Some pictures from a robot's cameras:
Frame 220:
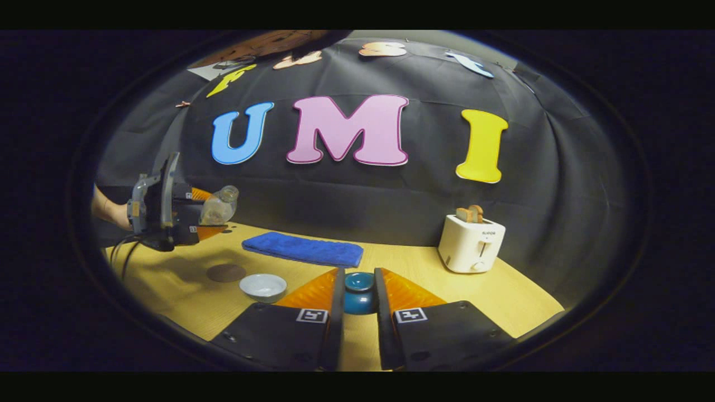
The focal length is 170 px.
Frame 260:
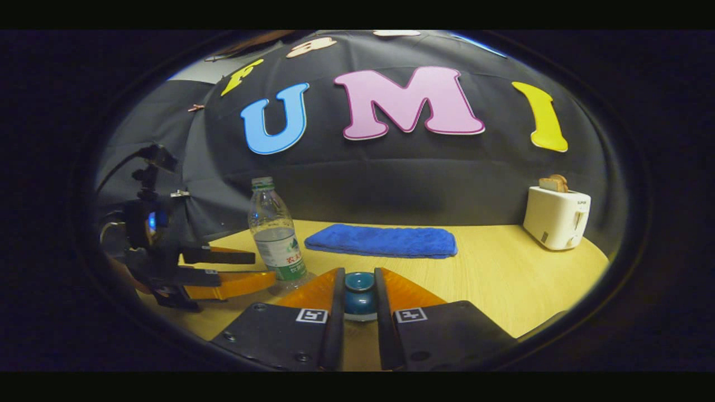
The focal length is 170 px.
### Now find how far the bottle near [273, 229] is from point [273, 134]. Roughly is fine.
In the real scene, point [273, 134] and the bottle near [273, 229] are separated by 498 mm, point to point.

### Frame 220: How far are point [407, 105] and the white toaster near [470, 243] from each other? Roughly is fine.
A string stretched from point [407, 105] to the white toaster near [470, 243] would measure 472 mm.

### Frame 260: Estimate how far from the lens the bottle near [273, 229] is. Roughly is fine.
The distance from the camera to the bottle near [273, 229] is 199 mm.

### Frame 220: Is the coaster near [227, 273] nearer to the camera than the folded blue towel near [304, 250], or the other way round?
Out of the folded blue towel near [304, 250] and the coaster near [227, 273], closest to the camera is the coaster.

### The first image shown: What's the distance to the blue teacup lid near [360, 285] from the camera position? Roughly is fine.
From the lens, the blue teacup lid near [360, 285] is about 119 mm away.

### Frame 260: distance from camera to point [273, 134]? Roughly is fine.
The distance from the camera to point [273, 134] comes out to 487 mm.

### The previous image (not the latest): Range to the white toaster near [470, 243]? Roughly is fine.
The depth at the white toaster near [470, 243] is 320 mm.

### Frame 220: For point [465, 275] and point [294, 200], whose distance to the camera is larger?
Of point [465, 275] and point [294, 200], the more remote from the camera is point [294, 200].

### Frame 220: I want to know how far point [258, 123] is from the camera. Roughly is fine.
The estimated depth of point [258, 123] from the camera is 456 mm.

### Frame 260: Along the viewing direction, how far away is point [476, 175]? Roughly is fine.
The camera is separated from point [476, 175] by 353 mm.

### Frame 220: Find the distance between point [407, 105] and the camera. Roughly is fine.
The depth of point [407, 105] is 389 mm.

